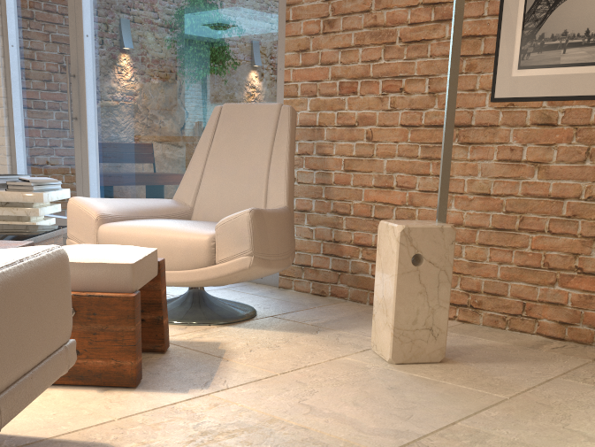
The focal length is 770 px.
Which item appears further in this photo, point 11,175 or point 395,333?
point 11,175

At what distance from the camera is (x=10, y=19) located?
246 inches

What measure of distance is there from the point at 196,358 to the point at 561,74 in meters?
1.86

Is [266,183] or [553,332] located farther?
[266,183]

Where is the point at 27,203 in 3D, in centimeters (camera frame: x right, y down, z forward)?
(-157, -11, 454)

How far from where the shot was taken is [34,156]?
6254 mm

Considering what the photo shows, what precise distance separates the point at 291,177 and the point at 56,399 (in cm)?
186

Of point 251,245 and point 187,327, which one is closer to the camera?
point 251,245

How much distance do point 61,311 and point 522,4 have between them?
2410 mm

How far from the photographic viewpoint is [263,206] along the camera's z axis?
3850 mm

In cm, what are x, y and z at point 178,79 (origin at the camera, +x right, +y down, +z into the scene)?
(-75, -88, 505)

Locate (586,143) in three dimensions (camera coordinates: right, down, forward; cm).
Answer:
(117, -31, 327)

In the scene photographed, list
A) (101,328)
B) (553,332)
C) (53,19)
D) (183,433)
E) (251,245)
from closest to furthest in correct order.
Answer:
1. (183,433)
2. (101,328)
3. (251,245)
4. (553,332)
5. (53,19)

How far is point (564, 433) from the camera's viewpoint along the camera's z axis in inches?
85.6

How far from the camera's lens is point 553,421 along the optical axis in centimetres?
227

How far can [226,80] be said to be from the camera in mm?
4768

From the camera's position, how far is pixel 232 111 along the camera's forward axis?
4109mm

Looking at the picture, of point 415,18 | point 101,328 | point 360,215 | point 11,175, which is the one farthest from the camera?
point 11,175

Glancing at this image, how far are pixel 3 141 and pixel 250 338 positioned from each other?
399 centimetres

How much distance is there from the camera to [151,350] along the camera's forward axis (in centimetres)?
291

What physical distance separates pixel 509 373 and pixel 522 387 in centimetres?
16

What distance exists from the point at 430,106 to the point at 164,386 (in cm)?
195

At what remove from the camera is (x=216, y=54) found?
15.8 feet
